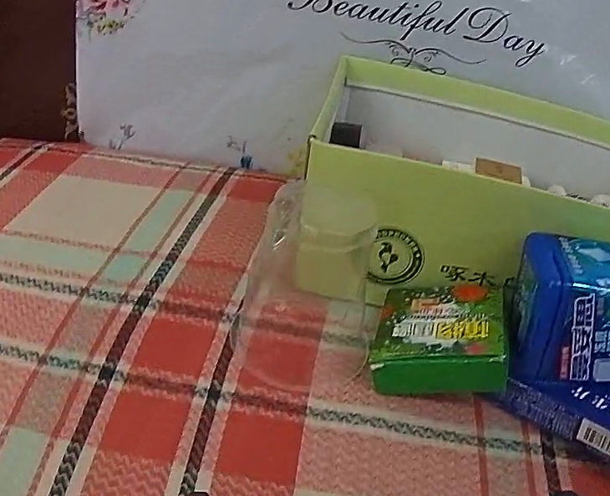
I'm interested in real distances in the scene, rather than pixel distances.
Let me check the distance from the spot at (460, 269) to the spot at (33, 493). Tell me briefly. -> About 22.4 centimetres, straight-line.
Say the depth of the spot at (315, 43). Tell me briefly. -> Depth: 41.2 centimetres.
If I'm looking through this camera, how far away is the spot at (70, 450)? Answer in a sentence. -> I'd say 23.0 centimetres.
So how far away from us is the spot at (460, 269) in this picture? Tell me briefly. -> 30.7 centimetres from the camera.
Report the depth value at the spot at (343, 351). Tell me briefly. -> About 29.6 centimetres.
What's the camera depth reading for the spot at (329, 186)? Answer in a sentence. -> I'd say 29.1 centimetres.
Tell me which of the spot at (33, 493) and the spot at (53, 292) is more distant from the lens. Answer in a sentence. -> The spot at (53, 292) is the farther one.
